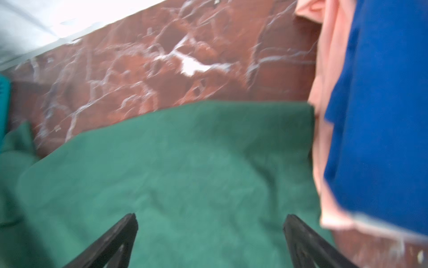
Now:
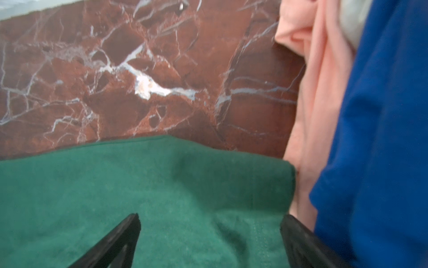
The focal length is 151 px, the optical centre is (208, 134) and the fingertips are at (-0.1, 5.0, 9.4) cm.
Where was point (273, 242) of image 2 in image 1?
[299, 175]
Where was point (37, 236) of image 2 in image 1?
[112, 184]
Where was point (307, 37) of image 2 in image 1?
[323, 6]
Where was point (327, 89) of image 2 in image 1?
[339, 39]
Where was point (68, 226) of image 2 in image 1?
[134, 174]
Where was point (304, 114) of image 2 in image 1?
[322, 66]
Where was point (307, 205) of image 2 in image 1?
[325, 141]
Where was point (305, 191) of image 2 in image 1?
[323, 127]
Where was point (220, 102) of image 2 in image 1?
[250, 70]
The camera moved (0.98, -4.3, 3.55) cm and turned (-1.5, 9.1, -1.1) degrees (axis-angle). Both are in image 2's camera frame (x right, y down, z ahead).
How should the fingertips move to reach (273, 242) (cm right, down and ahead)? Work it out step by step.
Match in image 1: (299, 175)
Lens distortion: small
With the camera's turn undone = (299, 175) rotated by (1.5, -9.1, 1.1) degrees = (268, 169)
Shift in y = 169 - 242 = -73 px
Pixels from centre = 169 - 134 = 35 px
Depth = (focal length * move down - pixels from centre * move ahead) / shift = (151 * (-4.3) - 35 * 3.55) / (-73) = (-649.3 - 124.25) / (-73) = -773.55 / (-73) = 10.6 cm
Right of the camera ≈ 4.6 cm
Down from the camera ≈ 7.0 cm
From the fingertips = (right, down, depth) - fingertips = (4.6, 7.0, 10.6) - (-0.1, 5.0, 9.4) = (4.7, 2.0, 1.2) cm
Between the fingers? no
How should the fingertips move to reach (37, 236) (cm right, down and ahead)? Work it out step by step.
Match in image 1: (112, 184)
Lens distortion: small
With the camera's turn undone = (112, 184) rotated by (1.5, -9.1, 1.1) degrees = (74, 183)
Shift in y = 183 - 236 = -53 px
Pixels from centre = 183 - 134 = 49 px
Depth = (focal length * move down - pixels from centre * move ahead) / shift = (151 * (-4.3) - 49 * 3.55) / (-53) = (-649.3 - 173.95) / (-53) = -823.25 / (-53) = 15.5 cm
Right of the camera ≈ -17.7 cm
Down from the camera ≈ 9.8 cm
From the fingertips = (right, down, depth) - fingertips = (-17.7, 9.8, 15.5) - (-0.1, 5.0, 9.4) = (-17.6, 4.8, 6.1) cm
Between the fingers? no
